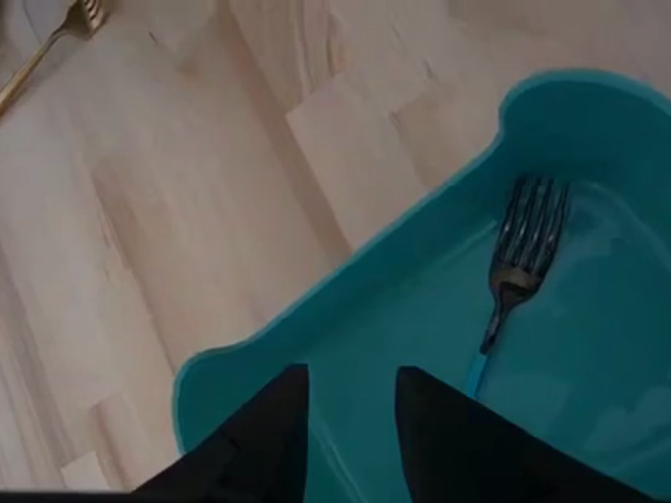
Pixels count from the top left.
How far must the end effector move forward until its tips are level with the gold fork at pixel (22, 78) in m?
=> 0.317 metres
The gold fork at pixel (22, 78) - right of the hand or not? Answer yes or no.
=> No
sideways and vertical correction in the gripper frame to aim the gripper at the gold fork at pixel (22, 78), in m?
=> Left 0.219 metres, up 0.077 metres
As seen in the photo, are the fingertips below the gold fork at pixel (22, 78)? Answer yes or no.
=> Yes
